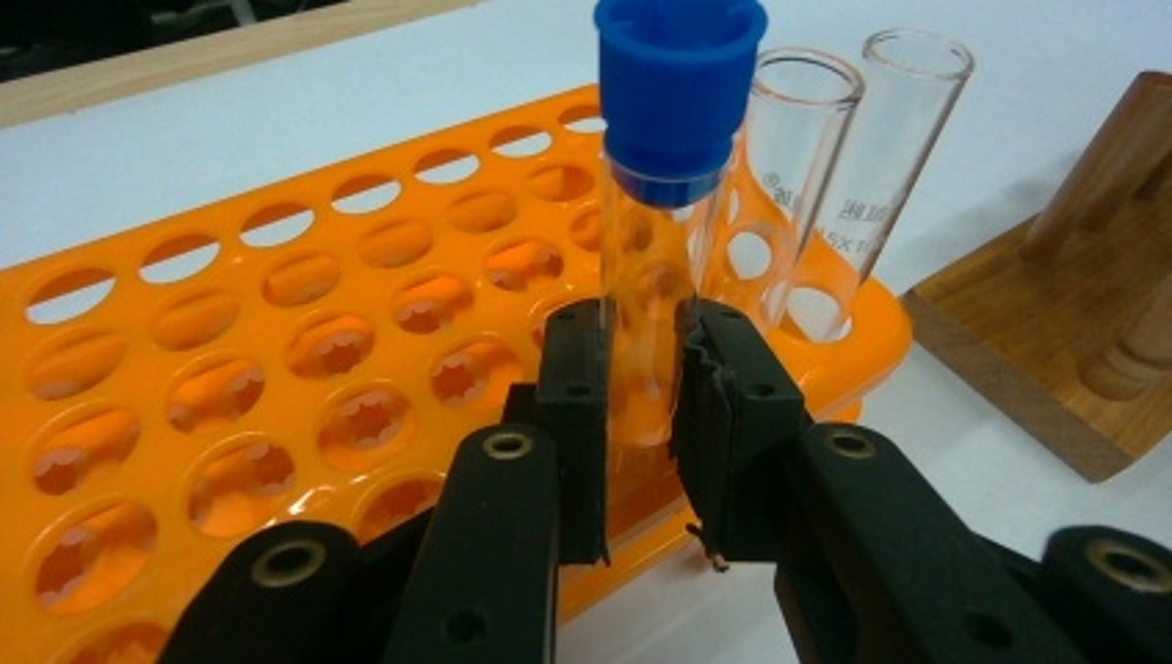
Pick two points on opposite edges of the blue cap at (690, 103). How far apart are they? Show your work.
Physical size: about 1.2 cm
Opposite edges: (603, 103), (744, 103)
Apparent size = 744 - 603 = 141 px
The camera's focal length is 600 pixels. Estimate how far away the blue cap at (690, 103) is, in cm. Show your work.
Depth = focal length * physical size / apparent size = 600 * 1.2 / 141 = 5.1 cm
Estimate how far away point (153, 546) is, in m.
0.10
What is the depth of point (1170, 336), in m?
0.14
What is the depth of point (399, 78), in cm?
28.6
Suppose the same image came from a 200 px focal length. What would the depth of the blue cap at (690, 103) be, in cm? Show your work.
Depth = focal length * physical size / apparent size = 200 * 1.2 / 141 = 1.7 cm
